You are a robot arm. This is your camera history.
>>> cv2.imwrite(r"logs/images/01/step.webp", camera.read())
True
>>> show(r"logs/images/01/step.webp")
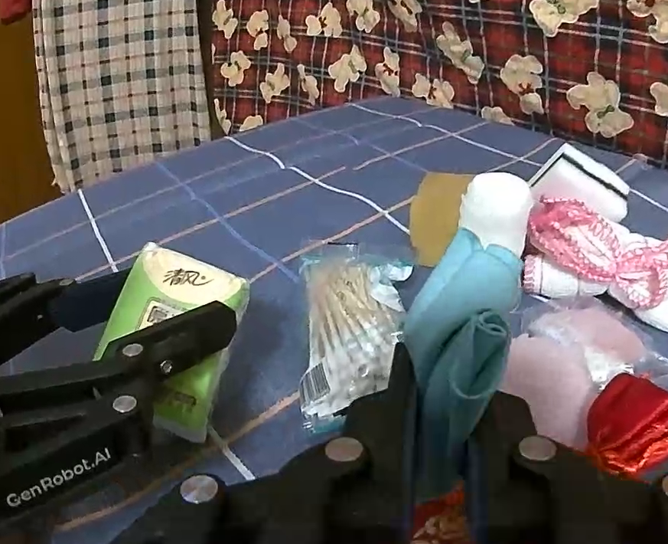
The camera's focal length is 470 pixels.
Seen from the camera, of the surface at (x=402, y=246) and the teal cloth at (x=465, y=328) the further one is the surface at (x=402, y=246).
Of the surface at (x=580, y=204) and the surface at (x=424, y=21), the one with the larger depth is the surface at (x=424, y=21).
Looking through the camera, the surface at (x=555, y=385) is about 14.4 cm away.
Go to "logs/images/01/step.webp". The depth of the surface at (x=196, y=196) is 39.4 cm.
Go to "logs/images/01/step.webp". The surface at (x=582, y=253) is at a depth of 21.7 cm.
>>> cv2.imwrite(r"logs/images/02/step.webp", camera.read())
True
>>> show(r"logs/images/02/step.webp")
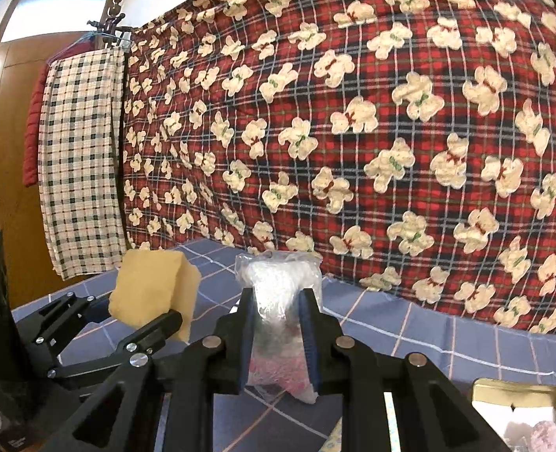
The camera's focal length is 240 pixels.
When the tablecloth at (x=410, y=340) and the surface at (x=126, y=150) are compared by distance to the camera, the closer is the tablecloth at (x=410, y=340).
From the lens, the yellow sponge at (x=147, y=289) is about 15.4 cm away.
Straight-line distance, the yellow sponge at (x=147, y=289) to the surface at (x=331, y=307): 29.0 cm.
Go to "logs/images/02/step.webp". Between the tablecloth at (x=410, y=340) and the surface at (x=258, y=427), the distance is 23.6 cm.
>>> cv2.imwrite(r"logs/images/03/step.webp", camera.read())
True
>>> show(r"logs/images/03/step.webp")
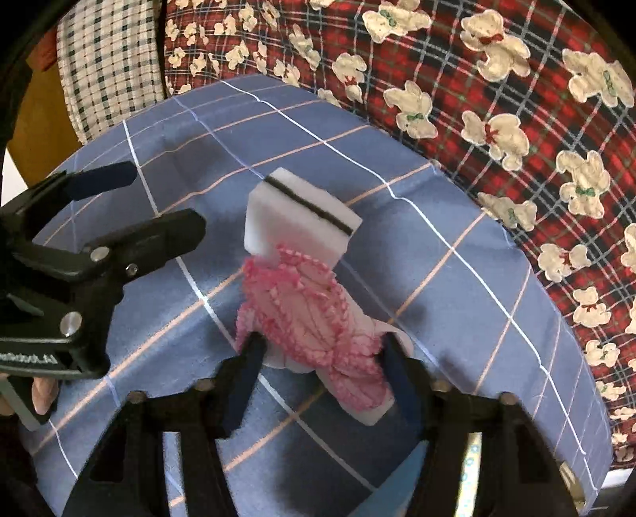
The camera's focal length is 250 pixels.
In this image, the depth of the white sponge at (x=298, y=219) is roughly 10.8 cm.
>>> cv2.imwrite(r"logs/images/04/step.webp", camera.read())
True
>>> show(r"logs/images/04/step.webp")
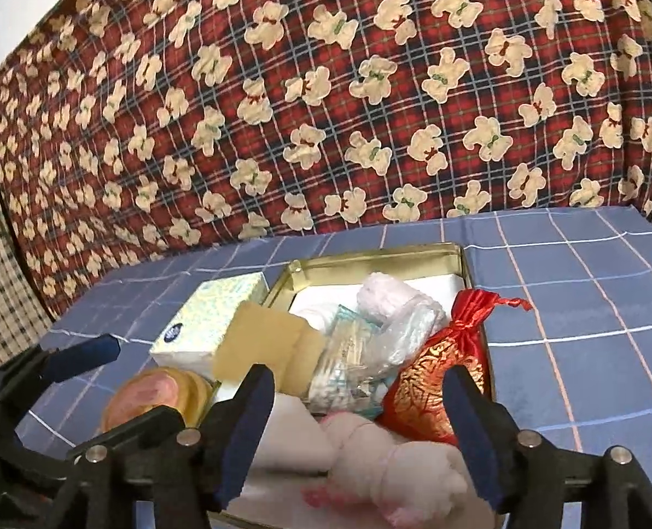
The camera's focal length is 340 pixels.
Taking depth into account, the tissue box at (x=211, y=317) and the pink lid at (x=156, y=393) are 10.0 cm apart.
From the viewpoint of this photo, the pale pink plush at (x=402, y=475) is 13.8 cm away.
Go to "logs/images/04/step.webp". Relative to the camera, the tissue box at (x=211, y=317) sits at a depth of 31.9 cm.
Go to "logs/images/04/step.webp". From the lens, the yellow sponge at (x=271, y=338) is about 21.6 cm away.
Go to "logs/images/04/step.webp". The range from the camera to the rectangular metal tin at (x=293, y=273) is 38.6 cm.
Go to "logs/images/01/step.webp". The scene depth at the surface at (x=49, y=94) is 81.7 cm.
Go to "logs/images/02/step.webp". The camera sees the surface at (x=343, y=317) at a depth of 34.0 cm.
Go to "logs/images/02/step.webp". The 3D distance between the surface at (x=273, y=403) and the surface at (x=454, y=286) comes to 33.2 cm.
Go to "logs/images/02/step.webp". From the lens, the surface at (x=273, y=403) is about 20.0 cm away.
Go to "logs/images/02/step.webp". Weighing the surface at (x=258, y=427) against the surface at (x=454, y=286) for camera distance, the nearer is the surface at (x=258, y=427).
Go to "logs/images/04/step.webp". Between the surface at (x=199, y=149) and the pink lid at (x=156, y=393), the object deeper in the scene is the surface at (x=199, y=149).
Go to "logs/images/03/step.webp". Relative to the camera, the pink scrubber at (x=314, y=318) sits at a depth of 10.9 cm.
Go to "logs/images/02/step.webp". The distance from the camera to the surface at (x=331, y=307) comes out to 36.5 cm.
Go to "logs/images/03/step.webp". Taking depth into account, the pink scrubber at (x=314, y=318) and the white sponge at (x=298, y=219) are 4.5 cm apart.
